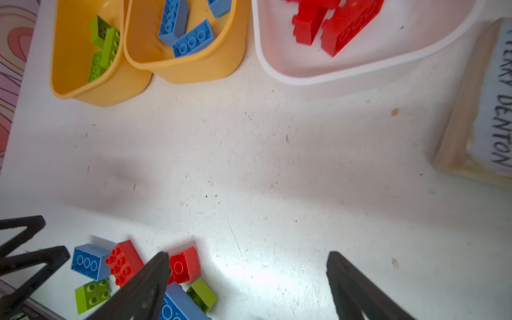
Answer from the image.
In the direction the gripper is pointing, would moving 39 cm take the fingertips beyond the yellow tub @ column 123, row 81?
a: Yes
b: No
a
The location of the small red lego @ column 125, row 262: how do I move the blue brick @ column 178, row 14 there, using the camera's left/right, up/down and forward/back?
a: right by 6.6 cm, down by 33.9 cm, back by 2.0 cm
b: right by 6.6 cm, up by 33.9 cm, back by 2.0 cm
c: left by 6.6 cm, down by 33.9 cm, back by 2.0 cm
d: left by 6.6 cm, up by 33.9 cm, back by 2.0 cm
c
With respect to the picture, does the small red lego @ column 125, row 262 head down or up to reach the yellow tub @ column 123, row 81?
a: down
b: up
b
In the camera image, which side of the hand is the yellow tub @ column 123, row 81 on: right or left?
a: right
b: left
b
